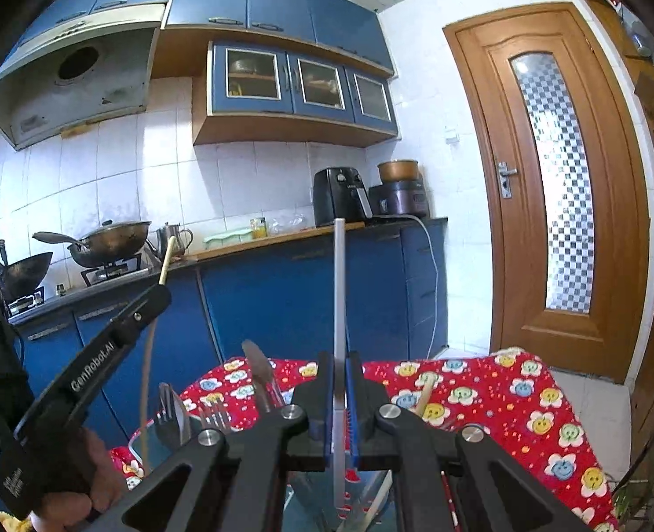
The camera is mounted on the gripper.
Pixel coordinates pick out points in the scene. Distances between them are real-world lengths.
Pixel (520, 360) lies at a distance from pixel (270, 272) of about 0.671 meters.
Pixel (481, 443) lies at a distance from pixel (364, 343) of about 1.033 meters.
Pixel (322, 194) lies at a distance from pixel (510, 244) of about 0.954 meters.
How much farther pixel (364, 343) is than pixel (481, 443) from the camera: 0.994 meters.
